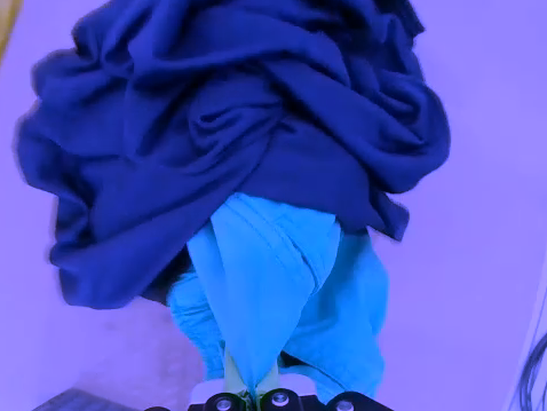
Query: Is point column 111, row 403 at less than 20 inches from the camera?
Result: yep
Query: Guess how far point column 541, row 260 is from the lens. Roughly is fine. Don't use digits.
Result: fourteen inches
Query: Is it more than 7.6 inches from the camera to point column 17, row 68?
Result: yep
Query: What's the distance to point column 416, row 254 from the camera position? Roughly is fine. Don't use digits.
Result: fourteen inches
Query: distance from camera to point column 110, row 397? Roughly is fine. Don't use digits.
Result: fourteen inches
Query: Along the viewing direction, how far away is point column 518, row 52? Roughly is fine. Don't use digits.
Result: fourteen inches
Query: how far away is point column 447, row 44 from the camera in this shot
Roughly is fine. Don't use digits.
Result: fourteen inches
